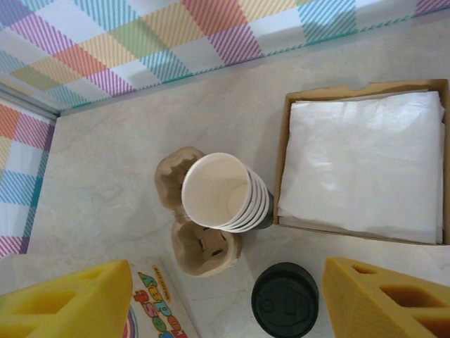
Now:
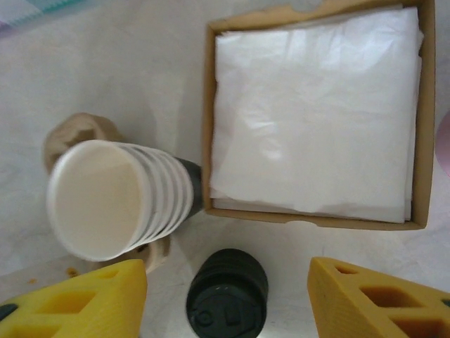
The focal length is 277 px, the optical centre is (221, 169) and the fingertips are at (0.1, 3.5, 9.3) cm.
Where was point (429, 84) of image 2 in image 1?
out of view
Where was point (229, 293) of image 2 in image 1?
[289, 286]
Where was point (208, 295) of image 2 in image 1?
[272, 285]
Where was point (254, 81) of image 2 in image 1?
[317, 133]
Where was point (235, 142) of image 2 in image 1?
[300, 175]
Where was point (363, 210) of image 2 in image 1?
[402, 233]
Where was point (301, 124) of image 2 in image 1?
[351, 166]
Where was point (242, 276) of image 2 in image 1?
[300, 275]
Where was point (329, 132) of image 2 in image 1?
[373, 172]
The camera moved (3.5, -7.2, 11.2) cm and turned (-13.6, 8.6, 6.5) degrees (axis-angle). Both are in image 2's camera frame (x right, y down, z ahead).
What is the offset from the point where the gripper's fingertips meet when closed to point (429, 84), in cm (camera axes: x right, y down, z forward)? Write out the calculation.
Same point in image 1: out of view, so can't triangulate
Depth by eye ≈ 23.9 cm
Right of the camera ≈ 18.2 cm
Down from the camera ≈ -7.5 cm
From the fingertips = (right, down, depth) − fingertips = (18.2, -7.5, 23.9) − (0.1, 3.5, 9.3) = (18.1, -11.0, 14.6) cm
Between the fingers? no
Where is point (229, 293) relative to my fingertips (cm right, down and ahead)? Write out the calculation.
Same point in image 1: (289, 286)
Lens distortion: small
With the camera's turn undone = (289, 286) rotated by (13.6, -8.6, -6.5) degrees = (251, 207)
Parallax in y = 207 − 293 = -86 px
Pixels from centre = 207 − 169 = 38 px
Depth = (focal length × move down − pixels from centre × move ahead) / parallax = (277 × (-7.2) − 38 × 11.2) / (-86) = (-1994.4 − 425.6) / (-86) = -2420 / (-86) = 28.1 cm
Right of the camera = (x − centre x) × depth / focal length = (229 − 221) × 28.1 / 277 = 0.8 cm
Down from the camera = (y − centre y) × depth / focal length = (293 − 169) × 28.1 / 277 = 12.6 cm
From the fingertips = (right, down, depth) − fingertips = (0.8, 12.6, 28.1) − (0.1, 3.5, 9.3) = (0.7, 9.1, 18.8) cm
Between the fingers? no
